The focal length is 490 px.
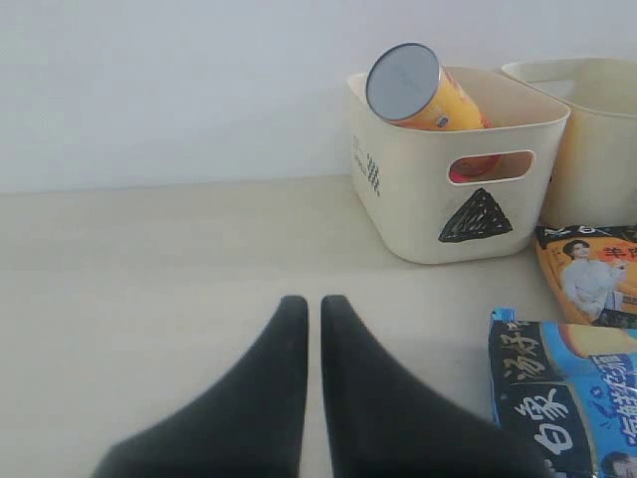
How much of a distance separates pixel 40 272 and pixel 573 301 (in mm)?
490

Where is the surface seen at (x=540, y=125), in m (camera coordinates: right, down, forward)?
(0.187, -0.075, 0.410)

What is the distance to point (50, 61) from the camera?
0.566m

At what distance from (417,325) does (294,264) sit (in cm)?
14.2

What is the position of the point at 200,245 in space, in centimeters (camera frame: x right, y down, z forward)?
(-12.5, 3.1, 52.8)

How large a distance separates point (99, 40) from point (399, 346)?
18.30 inches

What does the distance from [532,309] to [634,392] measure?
14.4 centimetres

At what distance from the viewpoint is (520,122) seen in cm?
50.7

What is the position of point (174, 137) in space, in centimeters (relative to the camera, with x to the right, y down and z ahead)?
(-18.0, -10.0, 62.5)

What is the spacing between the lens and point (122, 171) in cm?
64.4

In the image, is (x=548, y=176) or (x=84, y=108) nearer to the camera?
(x=548, y=176)

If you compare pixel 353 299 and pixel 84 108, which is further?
pixel 84 108

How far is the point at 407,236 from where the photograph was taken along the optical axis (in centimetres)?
46.8

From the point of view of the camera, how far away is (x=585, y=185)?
46.8 cm

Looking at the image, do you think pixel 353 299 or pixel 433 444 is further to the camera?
pixel 353 299

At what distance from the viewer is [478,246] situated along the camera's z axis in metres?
0.474

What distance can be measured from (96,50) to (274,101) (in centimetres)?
20.9

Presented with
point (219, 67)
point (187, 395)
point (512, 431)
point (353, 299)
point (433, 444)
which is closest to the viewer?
point (433, 444)

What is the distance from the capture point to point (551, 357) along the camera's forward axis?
322 mm

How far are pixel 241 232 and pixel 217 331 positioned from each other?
0.165m

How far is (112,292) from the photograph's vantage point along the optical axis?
18.04 inches

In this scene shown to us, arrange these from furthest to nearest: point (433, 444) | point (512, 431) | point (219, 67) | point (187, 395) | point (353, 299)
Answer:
point (219, 67), point (353, 299), point (187, 395), point (512, 431), point (433, 444)

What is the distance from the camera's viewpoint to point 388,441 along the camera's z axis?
5.6 centimetres
